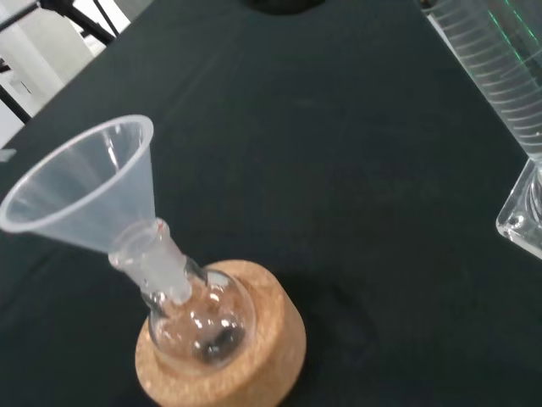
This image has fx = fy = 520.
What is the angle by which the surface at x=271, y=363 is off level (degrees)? 87
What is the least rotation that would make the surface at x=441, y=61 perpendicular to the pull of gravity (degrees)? 0
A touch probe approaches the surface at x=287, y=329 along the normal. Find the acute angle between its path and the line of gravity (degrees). 89
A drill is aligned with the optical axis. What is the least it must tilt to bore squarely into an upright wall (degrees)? 38
